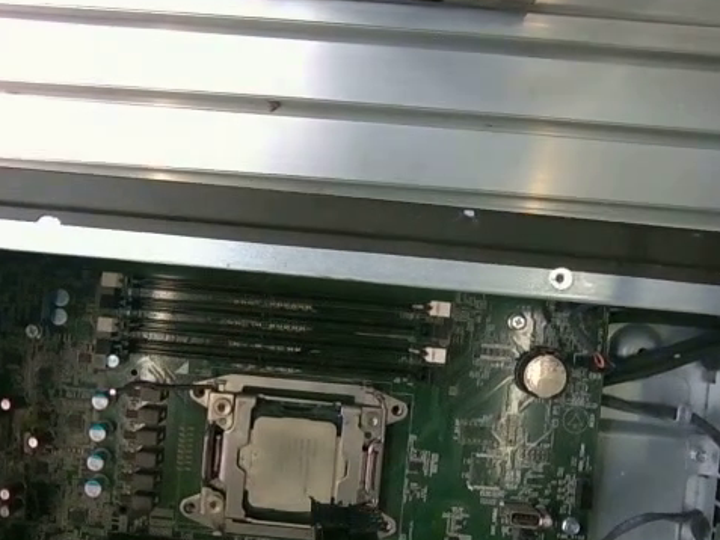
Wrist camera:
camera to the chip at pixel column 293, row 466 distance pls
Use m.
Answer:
0.273 meters
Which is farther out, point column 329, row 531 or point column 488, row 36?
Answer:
point column 488, row 36
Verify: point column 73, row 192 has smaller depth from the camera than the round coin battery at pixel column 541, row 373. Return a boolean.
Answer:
true
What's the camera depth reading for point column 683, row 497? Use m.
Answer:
0.309 meters
